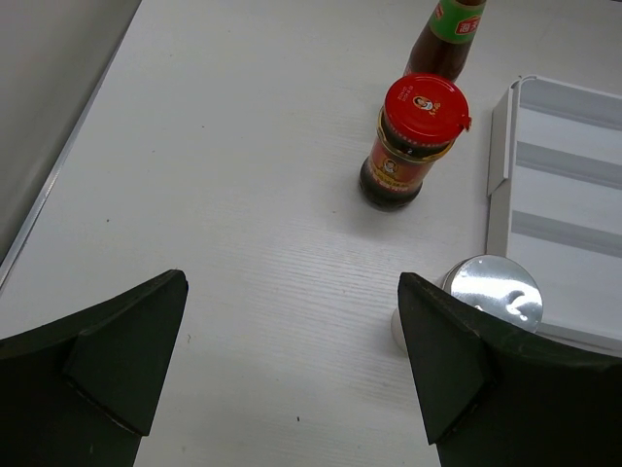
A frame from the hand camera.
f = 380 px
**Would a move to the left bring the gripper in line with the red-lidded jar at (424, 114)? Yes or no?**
no

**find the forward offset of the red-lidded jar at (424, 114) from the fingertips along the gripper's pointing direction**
17.5cm

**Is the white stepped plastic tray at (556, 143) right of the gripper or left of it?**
right

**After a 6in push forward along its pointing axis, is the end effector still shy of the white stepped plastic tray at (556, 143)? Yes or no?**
yes

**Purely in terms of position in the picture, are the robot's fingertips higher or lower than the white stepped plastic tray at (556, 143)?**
lower

